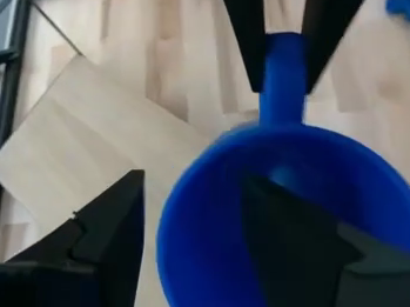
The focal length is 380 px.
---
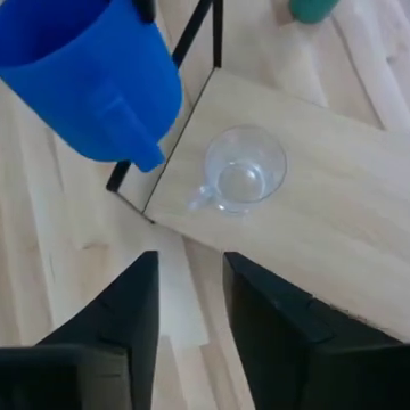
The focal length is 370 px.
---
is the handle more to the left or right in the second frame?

left

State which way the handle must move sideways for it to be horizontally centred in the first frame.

left

